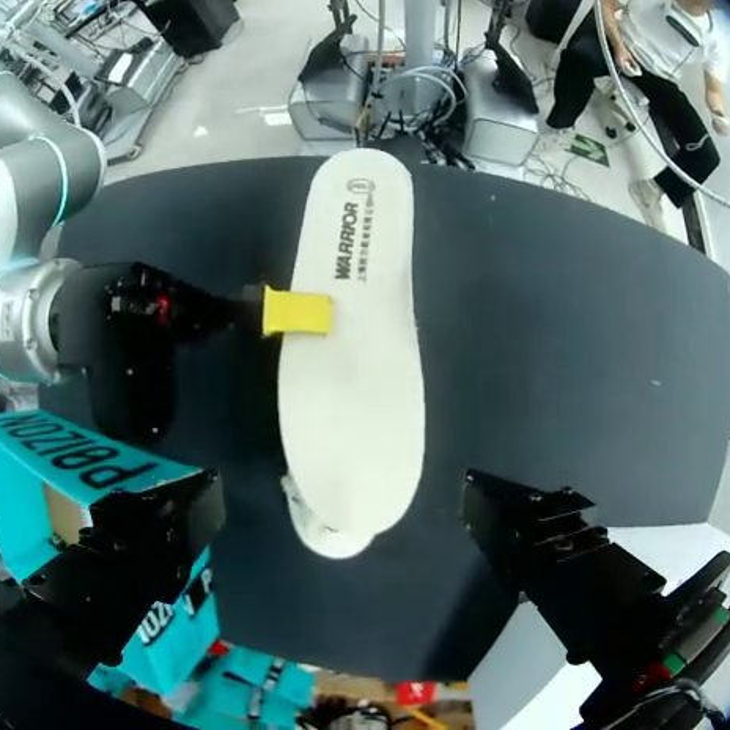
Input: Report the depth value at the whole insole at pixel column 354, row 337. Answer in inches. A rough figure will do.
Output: 7 in
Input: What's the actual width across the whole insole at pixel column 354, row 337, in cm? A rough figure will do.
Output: 8 cm
